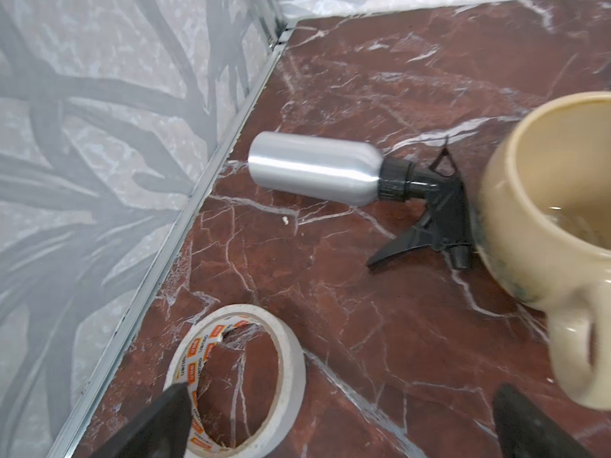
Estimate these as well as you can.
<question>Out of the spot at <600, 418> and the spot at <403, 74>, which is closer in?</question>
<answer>the spot at <600, 418></answer>
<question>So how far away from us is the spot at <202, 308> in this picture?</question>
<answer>26 cm</answer>
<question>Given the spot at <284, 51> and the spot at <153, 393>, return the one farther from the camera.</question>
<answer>the spot at <284, 51></answer>
